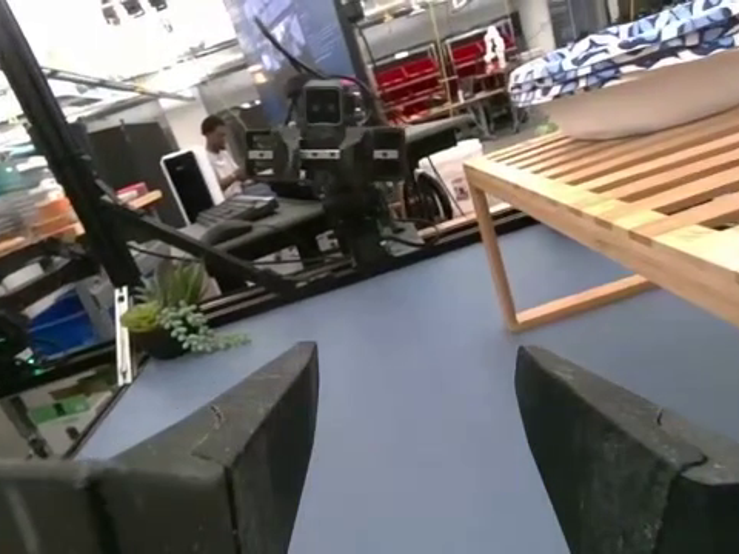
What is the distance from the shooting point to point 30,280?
0.79 meters

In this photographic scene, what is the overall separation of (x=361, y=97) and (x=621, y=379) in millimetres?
428

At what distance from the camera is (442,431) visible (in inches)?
14.75

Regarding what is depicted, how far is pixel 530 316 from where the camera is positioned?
484 millimetres

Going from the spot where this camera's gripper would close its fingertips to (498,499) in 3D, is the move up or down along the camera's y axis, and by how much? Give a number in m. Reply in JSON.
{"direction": "down", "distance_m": 0.116}

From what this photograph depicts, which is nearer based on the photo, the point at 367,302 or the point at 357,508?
the point at 357,508

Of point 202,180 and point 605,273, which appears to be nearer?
point 605,273

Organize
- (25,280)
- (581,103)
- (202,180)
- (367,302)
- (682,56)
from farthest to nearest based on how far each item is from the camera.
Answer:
(202,180) → (25,280) → (367,302) → (581,103) → (682,56)

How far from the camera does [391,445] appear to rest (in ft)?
1.24

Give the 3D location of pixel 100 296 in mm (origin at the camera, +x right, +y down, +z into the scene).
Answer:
(-427, 31, 785)

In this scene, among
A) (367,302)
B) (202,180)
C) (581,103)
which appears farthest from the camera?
(202,180)

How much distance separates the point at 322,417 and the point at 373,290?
290 mm

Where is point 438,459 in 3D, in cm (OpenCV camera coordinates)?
(4.8, 12.9, 34.8)

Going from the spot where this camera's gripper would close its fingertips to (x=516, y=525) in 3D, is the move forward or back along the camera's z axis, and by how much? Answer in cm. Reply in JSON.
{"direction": "forward", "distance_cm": 16.7}

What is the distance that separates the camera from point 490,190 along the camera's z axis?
1.238 ft

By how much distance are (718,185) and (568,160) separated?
127mm

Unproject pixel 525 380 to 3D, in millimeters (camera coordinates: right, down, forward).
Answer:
(31, 21, 99)

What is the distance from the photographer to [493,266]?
0.48 meters

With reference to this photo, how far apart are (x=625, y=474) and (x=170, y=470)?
5.9 centimetres

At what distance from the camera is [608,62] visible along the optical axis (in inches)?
11.29

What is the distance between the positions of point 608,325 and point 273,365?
0.42 meters

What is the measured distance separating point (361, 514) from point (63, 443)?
0.43m

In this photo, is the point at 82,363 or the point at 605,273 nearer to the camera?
the point at 605,273

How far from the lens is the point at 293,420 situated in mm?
83

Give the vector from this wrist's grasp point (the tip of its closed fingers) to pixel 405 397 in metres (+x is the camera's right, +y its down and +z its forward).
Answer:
(0.021, 0.086, 0.324)

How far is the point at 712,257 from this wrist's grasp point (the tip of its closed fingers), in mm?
107

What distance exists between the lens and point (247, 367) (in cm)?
59.4
